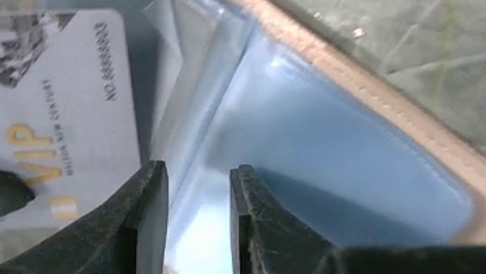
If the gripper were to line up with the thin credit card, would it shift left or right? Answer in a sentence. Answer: That's left.
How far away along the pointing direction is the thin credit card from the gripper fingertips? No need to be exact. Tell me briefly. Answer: 14 mm in the pointing direction.
